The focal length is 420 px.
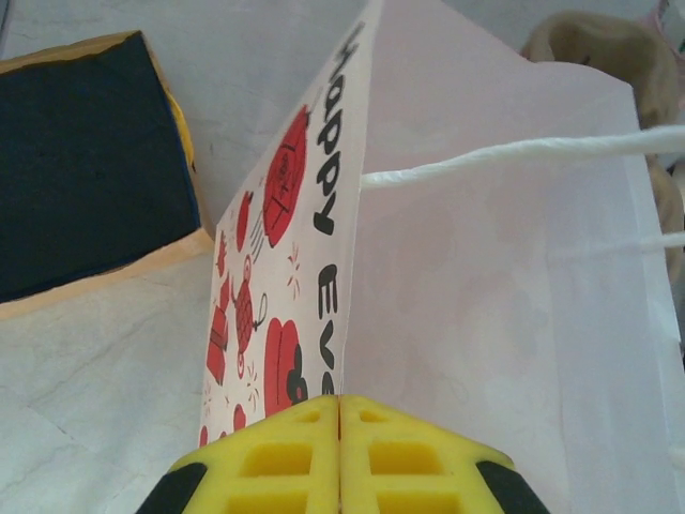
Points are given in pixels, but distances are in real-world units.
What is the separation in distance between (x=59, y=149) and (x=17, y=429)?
0.780ft

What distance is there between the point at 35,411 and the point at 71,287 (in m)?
0.11

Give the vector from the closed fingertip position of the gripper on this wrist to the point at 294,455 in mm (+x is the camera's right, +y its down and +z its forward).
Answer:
(-8, -2, -22)

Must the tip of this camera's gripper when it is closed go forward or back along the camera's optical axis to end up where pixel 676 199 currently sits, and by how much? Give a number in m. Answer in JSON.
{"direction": "forward", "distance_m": 0.192}

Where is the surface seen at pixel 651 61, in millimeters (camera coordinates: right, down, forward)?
(232, -145, 307)

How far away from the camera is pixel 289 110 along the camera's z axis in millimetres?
435

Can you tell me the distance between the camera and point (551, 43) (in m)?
0.31

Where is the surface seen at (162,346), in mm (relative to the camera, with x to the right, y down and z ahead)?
(-152, 77, 366)

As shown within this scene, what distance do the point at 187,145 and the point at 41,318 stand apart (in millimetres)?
199

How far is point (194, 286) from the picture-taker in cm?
38.1

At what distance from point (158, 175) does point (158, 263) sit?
0.252ft

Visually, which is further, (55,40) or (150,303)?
(55,40)

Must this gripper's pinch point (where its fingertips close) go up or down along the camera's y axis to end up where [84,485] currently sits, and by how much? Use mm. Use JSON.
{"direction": "down", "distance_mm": 148}

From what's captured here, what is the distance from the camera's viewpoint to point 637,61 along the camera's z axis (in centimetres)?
31.1

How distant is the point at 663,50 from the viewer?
0.30 meters

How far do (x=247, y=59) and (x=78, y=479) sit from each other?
1.387ft

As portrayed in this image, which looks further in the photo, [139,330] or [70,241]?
[139,330]

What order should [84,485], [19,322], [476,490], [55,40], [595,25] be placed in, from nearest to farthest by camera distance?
[476,490]
[595,25]
[84,485]
[19,322]
[55,40]

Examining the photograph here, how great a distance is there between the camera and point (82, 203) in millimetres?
351

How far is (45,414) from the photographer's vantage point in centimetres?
34.6

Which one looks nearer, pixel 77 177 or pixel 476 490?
pixel 476 490

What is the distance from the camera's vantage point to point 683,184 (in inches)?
13.29

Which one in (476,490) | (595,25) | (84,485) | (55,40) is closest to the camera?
(476,490)

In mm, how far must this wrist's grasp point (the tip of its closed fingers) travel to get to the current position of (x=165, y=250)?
289

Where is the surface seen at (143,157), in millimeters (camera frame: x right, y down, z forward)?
(-167, -87, 363)

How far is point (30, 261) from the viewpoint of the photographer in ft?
1.09

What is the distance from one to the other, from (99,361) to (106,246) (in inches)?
4.01
